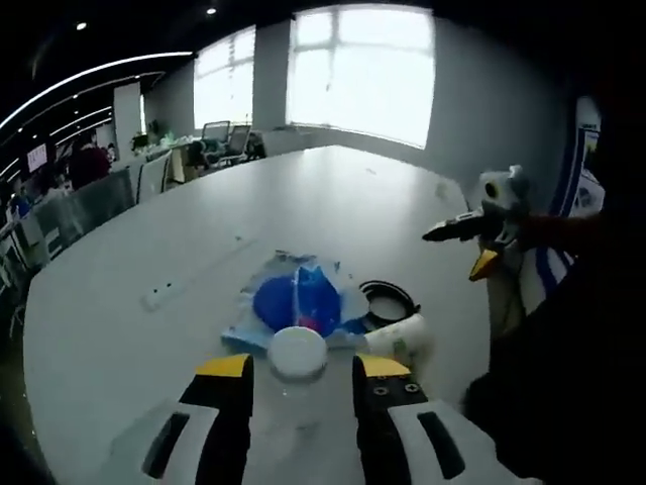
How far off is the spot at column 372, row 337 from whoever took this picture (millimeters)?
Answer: 259 mm
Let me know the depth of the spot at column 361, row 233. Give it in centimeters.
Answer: 50 cm
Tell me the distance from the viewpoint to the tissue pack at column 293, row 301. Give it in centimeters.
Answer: 33 cm
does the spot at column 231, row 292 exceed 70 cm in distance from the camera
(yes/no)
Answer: no
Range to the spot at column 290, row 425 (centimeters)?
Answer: 19 cm
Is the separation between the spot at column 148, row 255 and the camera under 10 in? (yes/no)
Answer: no
